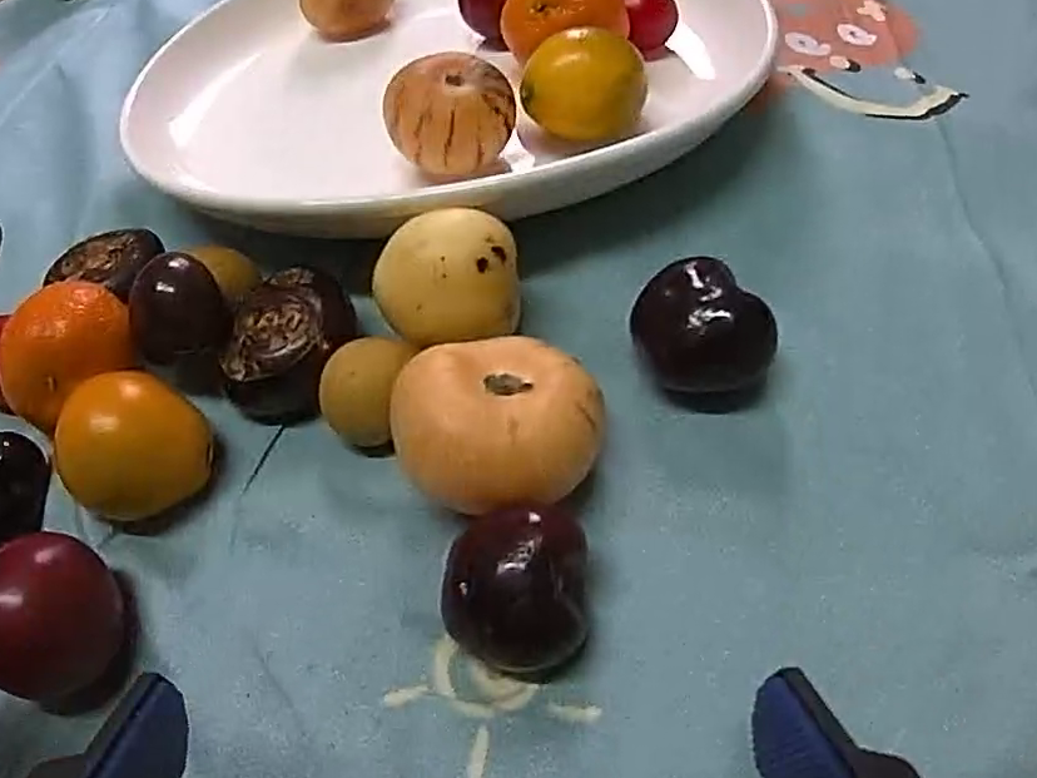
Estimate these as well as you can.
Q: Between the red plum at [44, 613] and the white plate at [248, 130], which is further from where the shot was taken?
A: The white plate
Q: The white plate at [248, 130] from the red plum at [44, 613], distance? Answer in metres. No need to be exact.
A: 0.22 m
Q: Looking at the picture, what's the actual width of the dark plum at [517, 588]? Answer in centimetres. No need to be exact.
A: 3 cm
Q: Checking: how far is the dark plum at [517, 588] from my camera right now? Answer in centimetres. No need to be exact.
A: 14 cm
